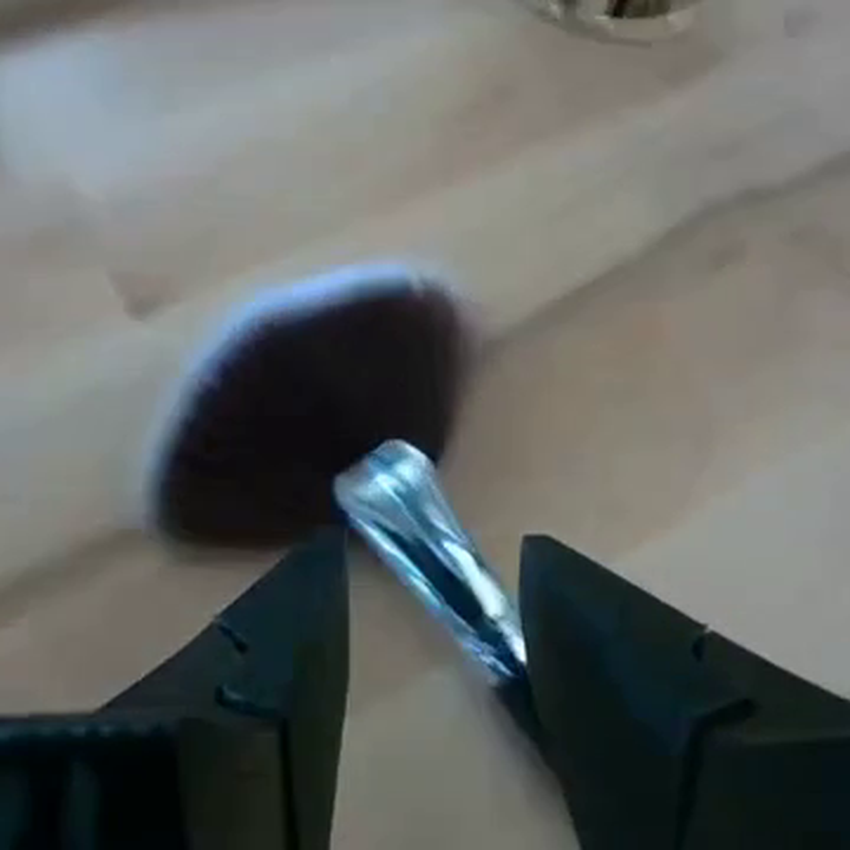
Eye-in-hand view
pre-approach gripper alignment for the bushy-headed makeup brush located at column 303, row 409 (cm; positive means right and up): [-2.4, 0.9]
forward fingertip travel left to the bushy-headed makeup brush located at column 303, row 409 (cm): 4.5
